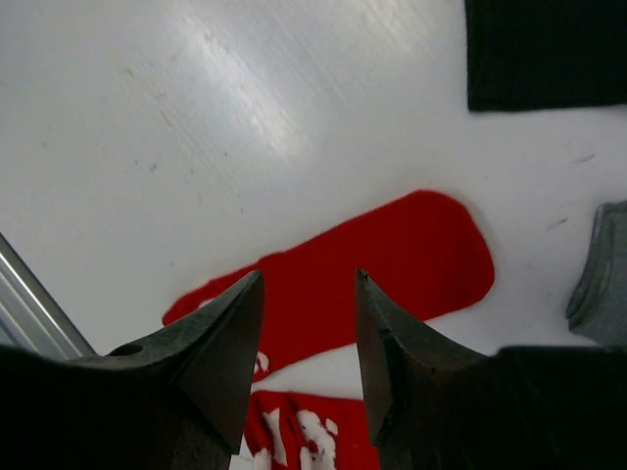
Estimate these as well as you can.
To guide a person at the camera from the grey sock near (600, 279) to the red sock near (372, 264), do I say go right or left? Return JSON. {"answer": "left"}
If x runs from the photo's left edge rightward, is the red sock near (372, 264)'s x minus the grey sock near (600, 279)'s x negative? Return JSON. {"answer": "yes"}
